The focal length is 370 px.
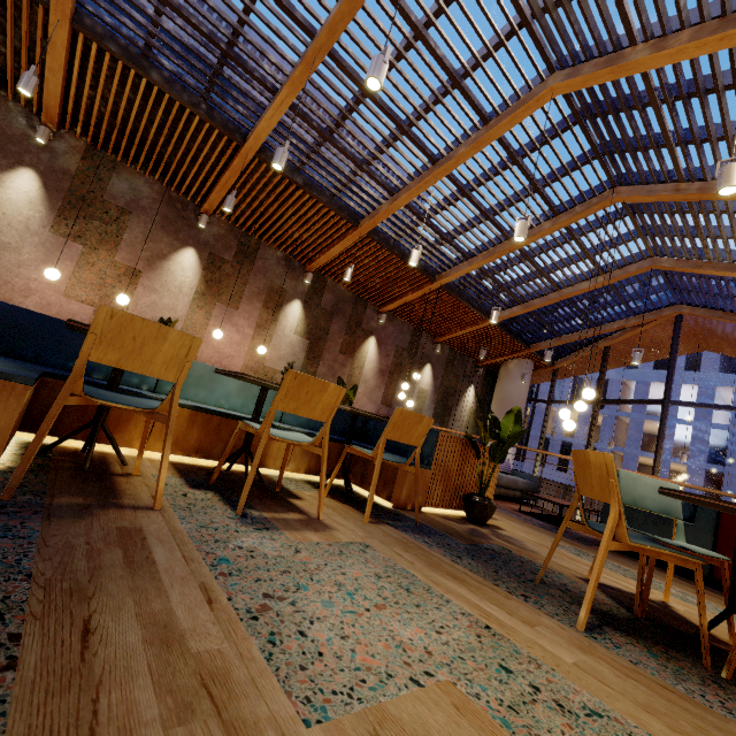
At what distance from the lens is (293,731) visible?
0.77 meters

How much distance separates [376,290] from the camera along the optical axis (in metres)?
10.5

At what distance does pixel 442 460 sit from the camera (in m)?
3.78

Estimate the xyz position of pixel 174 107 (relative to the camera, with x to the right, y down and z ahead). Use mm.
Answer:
(-3149, -4233, 5980)

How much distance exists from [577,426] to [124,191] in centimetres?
3670

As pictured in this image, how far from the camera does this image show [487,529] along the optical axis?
141 inches

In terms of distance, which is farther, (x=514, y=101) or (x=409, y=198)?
(x=409, y=198)

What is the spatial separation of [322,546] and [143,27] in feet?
25.1

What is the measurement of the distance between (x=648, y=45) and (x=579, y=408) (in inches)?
193

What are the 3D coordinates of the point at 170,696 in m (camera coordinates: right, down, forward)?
(-0.41, 0.69, 0.77)

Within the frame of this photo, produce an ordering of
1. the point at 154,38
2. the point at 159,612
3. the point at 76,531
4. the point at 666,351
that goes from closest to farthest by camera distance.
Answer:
the point at 159,612
the point at 76,531
the point at 154,38
the point at 666,351

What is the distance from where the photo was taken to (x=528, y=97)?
5449 millimetres

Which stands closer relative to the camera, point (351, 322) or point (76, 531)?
point (76, 531)

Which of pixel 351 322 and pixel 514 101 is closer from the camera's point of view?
pixel 514 101

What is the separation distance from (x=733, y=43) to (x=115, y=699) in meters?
6.53

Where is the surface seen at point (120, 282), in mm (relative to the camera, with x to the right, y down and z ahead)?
(-4801, -1660, 7129)

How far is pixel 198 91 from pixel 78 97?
2.17 m

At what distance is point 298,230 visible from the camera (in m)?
8.53

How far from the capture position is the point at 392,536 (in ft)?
7.98

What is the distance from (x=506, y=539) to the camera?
3.35m

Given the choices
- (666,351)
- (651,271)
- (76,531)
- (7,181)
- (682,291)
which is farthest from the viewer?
(666,351)

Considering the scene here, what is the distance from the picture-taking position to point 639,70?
14.5 ft

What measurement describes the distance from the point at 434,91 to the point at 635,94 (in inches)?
107
